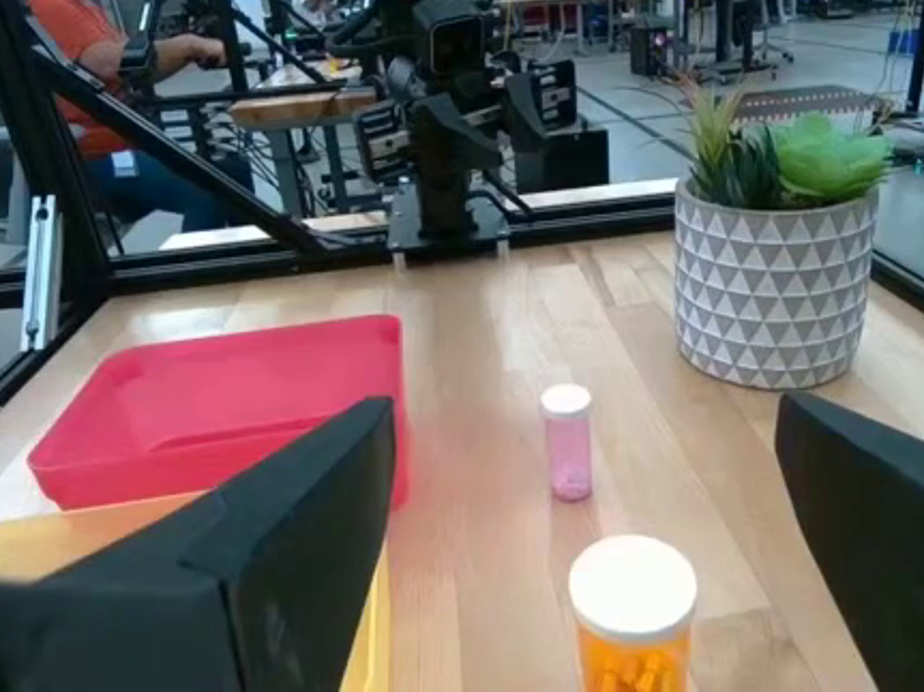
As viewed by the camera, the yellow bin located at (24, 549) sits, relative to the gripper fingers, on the left.
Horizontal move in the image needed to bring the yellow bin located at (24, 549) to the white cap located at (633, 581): right.
